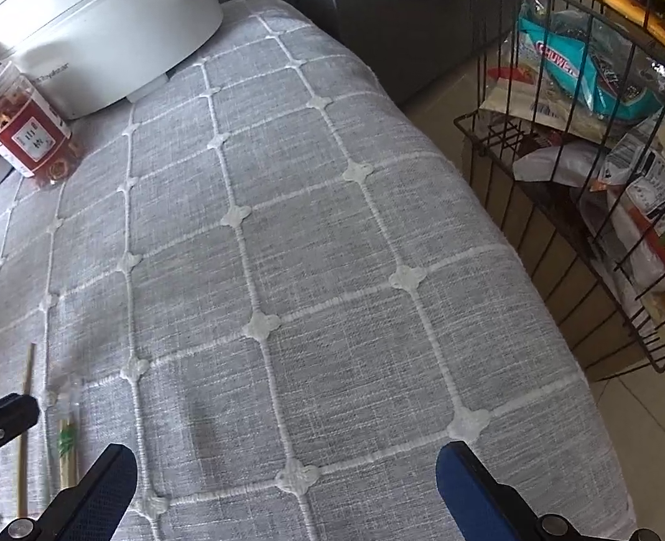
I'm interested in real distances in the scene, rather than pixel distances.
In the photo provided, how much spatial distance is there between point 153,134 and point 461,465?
29.2cm

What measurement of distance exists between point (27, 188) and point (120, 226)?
0.169 m

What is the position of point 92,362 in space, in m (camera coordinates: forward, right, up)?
(0.178, -0.133, -0.047)

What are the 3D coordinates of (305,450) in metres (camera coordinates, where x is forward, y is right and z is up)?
(0.141, -0.010, -0.072)

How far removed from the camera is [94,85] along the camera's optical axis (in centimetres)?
26.3

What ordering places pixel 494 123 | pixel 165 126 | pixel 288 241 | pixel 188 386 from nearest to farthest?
pixel 188 386 → pixel 288 241 → pixel 165 126 → pixel 494 123

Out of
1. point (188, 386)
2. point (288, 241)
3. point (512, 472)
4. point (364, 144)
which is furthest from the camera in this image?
point (364, 144)

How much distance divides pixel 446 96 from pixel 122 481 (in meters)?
0.770

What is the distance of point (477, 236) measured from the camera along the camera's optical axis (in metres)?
0.178

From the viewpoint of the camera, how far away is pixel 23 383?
17.8cm

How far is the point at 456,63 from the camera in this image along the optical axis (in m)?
0.693

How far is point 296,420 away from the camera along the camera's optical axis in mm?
148

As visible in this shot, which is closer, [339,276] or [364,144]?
[339,276]

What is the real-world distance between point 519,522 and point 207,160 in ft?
0.803

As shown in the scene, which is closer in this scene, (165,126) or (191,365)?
(191,365)

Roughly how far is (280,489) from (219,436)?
0.036 meters

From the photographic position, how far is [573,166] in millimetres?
250

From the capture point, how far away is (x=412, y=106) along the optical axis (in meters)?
0.662

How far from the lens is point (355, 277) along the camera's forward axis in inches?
6.96

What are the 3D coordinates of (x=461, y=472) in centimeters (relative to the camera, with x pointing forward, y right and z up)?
(8.8, 3.6, -5.2)

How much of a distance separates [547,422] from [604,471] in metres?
0.039

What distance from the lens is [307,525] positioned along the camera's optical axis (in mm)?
125
